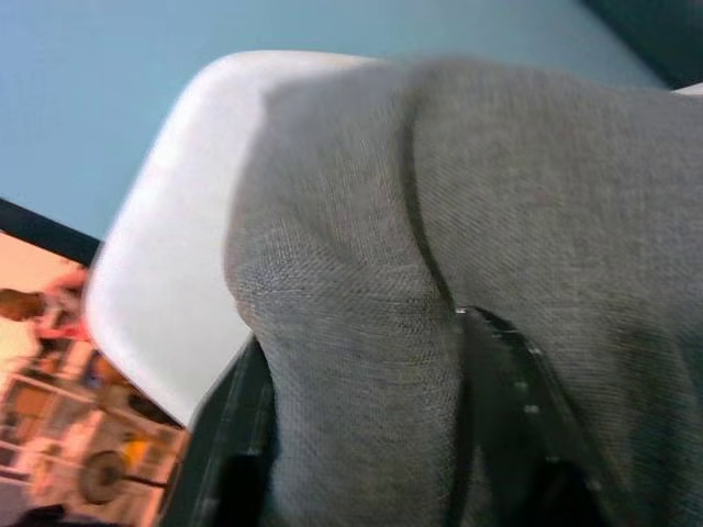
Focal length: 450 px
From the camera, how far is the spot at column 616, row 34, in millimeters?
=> 411 millimeters.
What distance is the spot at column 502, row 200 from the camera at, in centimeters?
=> About 10.8 centimeters.
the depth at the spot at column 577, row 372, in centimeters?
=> The depth is 9.2 centimeters.
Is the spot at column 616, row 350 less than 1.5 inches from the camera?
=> No.
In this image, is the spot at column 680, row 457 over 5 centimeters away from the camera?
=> Yes.
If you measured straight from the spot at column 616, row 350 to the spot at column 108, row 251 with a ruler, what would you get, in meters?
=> They're about 0.313 meters apart.
